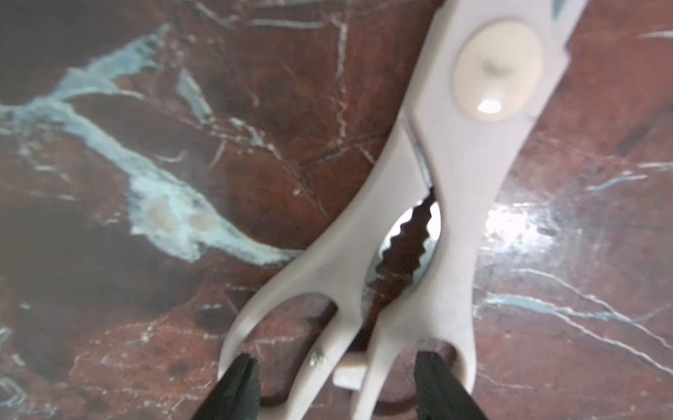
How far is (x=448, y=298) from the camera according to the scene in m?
0.09

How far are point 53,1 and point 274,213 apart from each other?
59 mm

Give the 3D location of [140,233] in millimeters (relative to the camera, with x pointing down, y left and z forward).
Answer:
(5, 50, 87)

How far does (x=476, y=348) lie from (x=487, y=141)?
71mm

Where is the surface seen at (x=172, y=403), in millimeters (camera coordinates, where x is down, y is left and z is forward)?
(63, 57, 124)

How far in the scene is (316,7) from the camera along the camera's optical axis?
0.06 meters

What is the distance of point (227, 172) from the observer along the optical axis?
0.255 ft

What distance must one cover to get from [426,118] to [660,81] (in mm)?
52

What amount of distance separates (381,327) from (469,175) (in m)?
0.05

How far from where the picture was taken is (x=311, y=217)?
0.08m

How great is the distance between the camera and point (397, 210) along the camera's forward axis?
7.8 cm

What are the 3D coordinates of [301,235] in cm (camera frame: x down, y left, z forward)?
(0.6, 0.9, 8.7)

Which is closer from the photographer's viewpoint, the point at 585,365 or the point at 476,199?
the point at 476,199

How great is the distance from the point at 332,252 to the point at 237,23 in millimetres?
53

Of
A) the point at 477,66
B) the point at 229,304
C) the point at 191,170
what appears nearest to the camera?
the point at 477,66

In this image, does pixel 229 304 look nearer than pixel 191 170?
No

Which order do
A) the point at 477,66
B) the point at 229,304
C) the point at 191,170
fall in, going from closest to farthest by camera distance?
the point at 477,66 → the point at 191,170 → the point at 229,304

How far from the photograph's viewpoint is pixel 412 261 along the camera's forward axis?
0.300ft

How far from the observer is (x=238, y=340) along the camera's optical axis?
0.10 metres

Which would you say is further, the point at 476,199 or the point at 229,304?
the point at 229,304

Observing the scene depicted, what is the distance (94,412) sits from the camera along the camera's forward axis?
0.414ft

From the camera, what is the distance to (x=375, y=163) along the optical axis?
0.08 m
